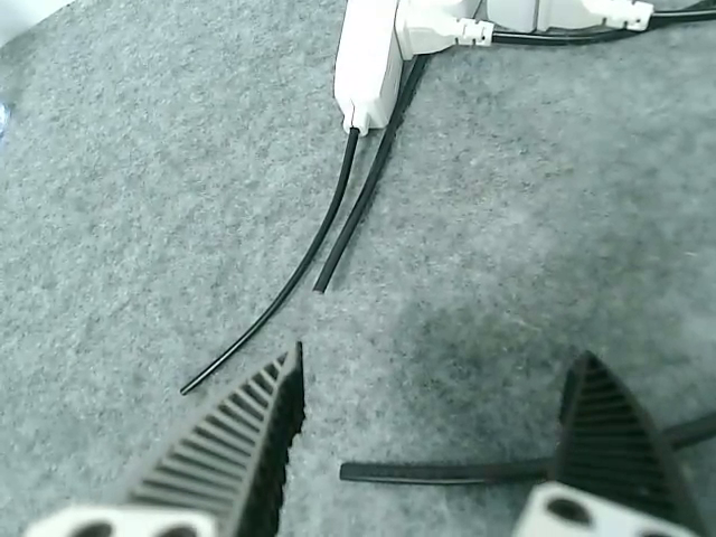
**Question:** From this vantage point, how far off is the spot at pixel (502, 451) (cm)?
**Answer:** roughly 15.3 centimetres

**Question:** Calculate the distance from the spot at pixel (441, 439) to the spot at pixel (517, 153). (Unit: cm)
**Answer:** roughly 10.7 centimetres

**Question:** Let me know the depth of the spot at pixel (123, 28). (Unit: cm)
**Answer:** roughly 34.0 centimetres

**Question:** In this picture, how far from the camera is the spot at pixel (441, 439) (cm)?
**Answer:** roughly 16.1 centimetres

